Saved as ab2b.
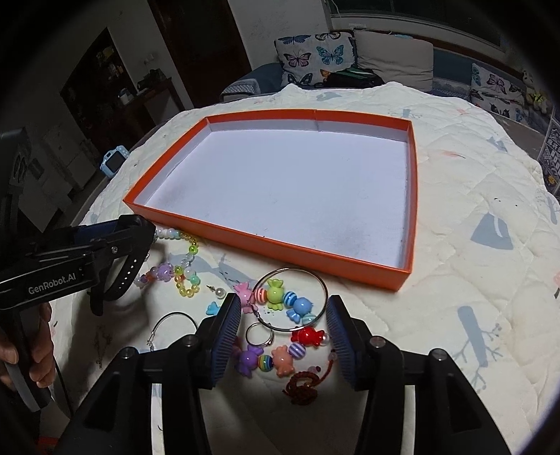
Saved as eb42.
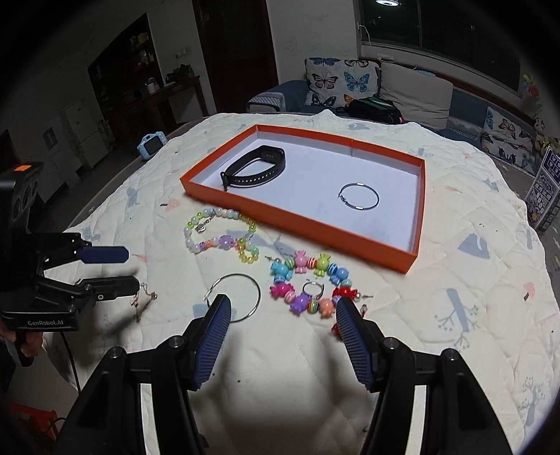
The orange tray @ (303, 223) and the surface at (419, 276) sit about 125 mm from each other.
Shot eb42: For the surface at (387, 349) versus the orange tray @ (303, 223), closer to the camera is the surface at (387, 349).
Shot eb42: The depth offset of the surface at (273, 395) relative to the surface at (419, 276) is -51 mm.
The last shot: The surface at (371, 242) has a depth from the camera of 176 mm.
